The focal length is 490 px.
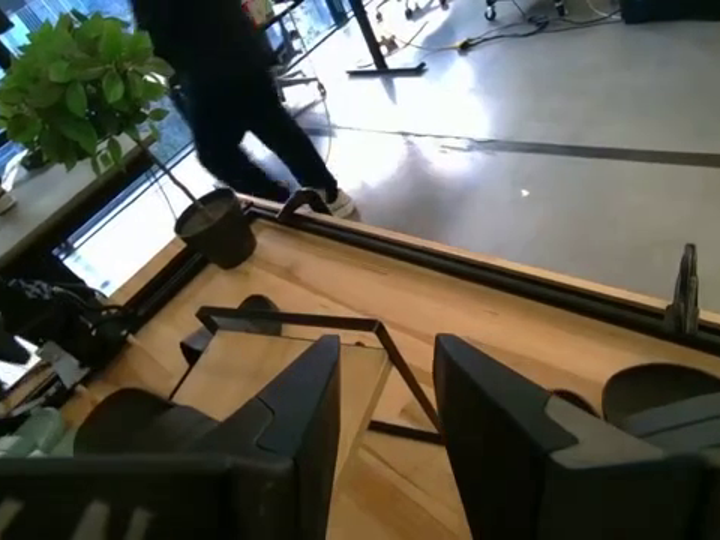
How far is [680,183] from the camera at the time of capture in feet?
5.490

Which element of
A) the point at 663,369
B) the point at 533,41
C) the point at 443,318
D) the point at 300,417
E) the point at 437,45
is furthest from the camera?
the point at 437,45

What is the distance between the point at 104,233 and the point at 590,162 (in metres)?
2.927

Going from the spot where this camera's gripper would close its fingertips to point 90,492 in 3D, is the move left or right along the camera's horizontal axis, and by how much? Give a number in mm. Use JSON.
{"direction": "left", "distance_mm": 27}

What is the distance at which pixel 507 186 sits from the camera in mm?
2035

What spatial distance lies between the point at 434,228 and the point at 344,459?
177.9 cm

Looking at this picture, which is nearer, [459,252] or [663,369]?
[663,369]

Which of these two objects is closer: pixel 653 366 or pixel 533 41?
pixel 653 366

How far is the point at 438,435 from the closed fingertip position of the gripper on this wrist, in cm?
38.6

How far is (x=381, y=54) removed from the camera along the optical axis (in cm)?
334.5

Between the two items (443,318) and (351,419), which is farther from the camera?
(443,318)

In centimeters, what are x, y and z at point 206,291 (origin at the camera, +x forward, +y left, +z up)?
(81.9, 26.2, -3.7)

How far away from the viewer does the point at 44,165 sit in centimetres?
131.9

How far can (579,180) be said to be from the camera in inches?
74.32

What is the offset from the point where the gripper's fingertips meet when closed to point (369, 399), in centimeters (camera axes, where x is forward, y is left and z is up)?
(24.2, 0.1, -7.5)

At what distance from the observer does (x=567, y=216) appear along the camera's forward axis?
1784 mm

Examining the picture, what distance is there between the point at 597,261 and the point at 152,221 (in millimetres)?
2571

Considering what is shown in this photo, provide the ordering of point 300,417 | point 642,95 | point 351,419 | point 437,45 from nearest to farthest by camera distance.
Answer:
point 300,417 < point 351,419 < point 642,95 < point 437,45

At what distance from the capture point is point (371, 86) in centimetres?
338.0

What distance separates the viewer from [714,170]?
1.650m

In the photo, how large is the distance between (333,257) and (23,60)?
463 mm

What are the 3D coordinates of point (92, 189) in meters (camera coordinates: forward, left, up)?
(1.022, 0.577, 0.173)

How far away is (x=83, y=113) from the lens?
1.871 ft

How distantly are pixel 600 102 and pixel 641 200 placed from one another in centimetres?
70.2

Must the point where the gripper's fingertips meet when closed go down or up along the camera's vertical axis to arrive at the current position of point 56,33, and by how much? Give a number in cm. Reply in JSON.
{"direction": "up", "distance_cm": 30.3}

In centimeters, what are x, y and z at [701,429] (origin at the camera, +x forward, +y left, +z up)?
(32.1, -22.3, -10.5)

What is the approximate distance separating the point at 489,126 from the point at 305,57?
2.031 metres
